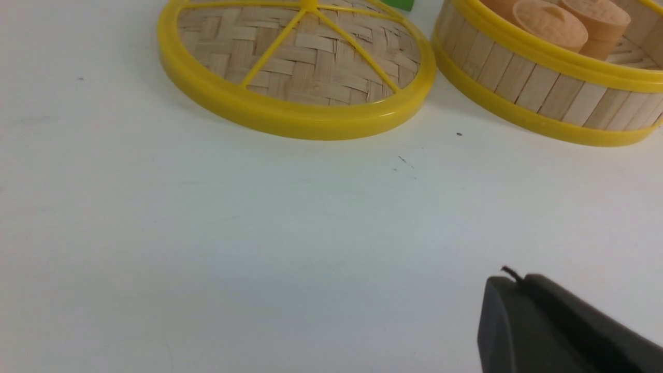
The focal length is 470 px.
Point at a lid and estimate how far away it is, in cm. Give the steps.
Position in the image: (306, 62)
Opposite edges: (164, 70), (435, 70)
Size in the image = 435 - 164 = 271 px
Physical size ~ 21.2 cm
Distance from the camera = focal length * physical size / size in the image = 470 * 21.2 / 271 = 36.8 cm
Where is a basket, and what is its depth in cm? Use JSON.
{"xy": [539, 88], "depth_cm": 35.8}
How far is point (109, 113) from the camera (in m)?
0.303
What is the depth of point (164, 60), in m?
0.336
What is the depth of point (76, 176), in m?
0.262
